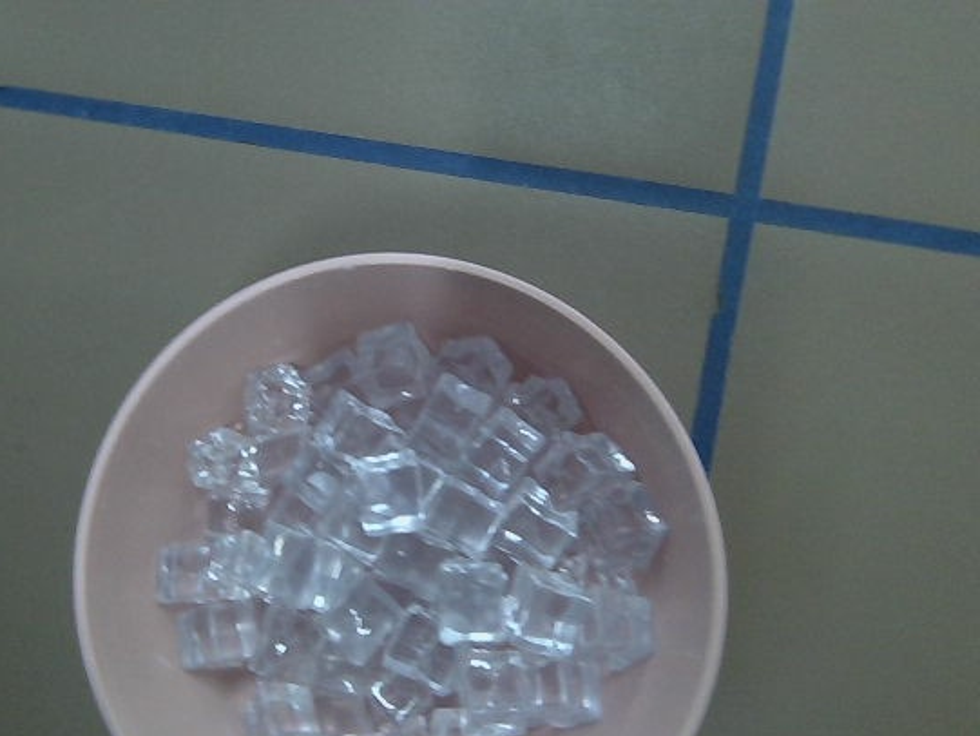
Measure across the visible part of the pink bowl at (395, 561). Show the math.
Actual size ≈ 20.0 cm
Opposite edges: (75, 561), (723, 561)
Size in the image = 723 - 75 = 648 px
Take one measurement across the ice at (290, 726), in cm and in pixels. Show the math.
Actual size ≈ 2.6 cm
Opposite edges: (247, 726), (317, 726)
Size in the image = 317 - 247 = 70 px
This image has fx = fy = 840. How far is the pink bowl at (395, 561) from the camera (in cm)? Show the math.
Distance from the camera = focal length * actual size / size in the image = 840 * 20.0 / 648 = 25.9 cm
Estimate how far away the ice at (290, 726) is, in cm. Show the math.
Distance from the camera = focal length * actual size / size in the image = 840 * 2.6 / 70 = 31.2 cm
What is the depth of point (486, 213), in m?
0.356
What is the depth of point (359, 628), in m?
0.299
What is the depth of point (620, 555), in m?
0.292
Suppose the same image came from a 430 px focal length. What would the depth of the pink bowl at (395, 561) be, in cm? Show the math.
Distance from the camera = focal length * actual size / size in the image = 430 * 20.0 / 648 = 13.3 cm
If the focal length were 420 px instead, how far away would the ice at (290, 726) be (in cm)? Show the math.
Distance from the camera = focal length * actual size / size in the image = 420 * 2.6 / 70 = 15.6 cm
